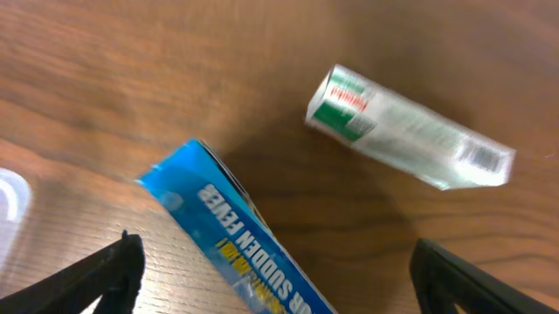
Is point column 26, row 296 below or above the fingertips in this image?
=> Point column 26, row 296 appears below the fingertips in the image.
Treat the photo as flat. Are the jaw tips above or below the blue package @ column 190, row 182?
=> In the photo, the jaw tips are below the blue package @ column 190, row 182.
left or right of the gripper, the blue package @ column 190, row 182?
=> From what I can see, left.
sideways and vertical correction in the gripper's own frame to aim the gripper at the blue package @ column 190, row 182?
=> Move the gripper 3.0 cm left and 2.2 cm up.
